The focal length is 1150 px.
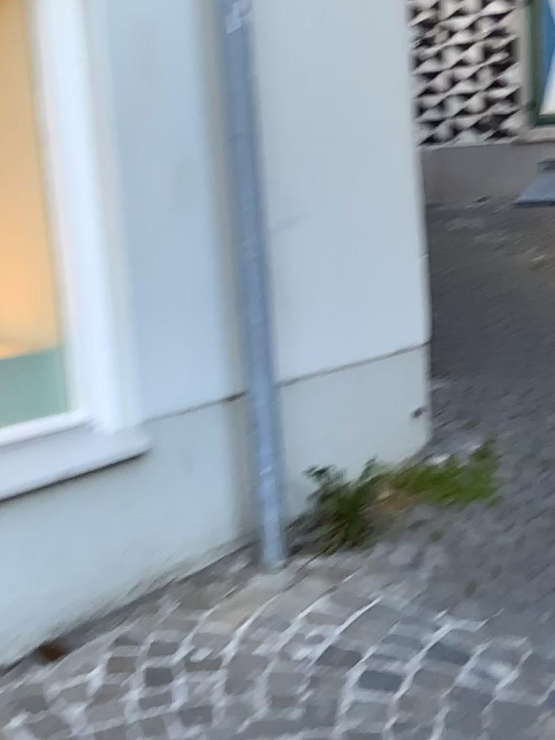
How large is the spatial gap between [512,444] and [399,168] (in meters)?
1.01

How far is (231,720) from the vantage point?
2320mm

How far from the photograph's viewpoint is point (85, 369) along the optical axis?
9.05 ft

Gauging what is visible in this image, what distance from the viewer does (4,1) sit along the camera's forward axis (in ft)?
9.27

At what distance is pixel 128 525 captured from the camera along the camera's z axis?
2.84m

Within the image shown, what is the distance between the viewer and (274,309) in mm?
3154

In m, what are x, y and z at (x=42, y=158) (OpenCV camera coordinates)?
(-0.55, -0.50, 2.76)

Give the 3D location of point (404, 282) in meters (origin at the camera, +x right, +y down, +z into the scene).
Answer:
(0.39, -0.27, 3.52)

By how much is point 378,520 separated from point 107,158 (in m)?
1.28

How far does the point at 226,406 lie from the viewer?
3085mm

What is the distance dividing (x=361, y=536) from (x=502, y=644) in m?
0.70

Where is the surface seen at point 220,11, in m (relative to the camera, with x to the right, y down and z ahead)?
(-0.14, -0.90, 2.92)

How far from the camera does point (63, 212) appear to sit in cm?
274

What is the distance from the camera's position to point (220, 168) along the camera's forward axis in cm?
297

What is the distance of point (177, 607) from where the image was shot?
2898mm
